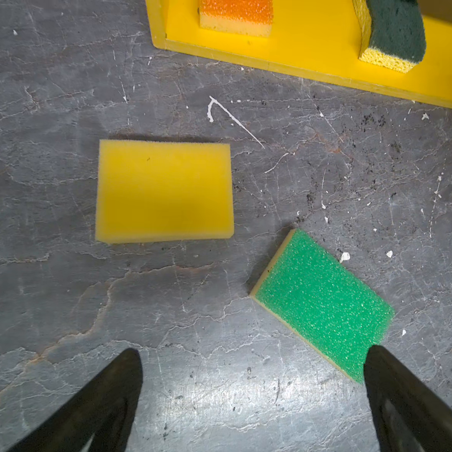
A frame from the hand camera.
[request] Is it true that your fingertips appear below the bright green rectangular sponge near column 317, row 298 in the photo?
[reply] Yes.
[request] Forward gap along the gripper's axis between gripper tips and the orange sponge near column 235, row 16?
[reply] ~230 millimeters.
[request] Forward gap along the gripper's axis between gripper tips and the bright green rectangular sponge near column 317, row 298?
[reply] ~106 millimeters.
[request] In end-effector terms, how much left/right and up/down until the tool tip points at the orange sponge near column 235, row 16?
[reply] Left: 13 millimeters, up: 138 millimeters.
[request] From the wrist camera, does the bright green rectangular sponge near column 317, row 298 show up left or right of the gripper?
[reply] Right.
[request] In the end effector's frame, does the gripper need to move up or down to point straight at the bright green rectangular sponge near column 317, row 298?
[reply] Down.
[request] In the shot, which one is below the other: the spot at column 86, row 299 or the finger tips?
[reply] The finger tips.
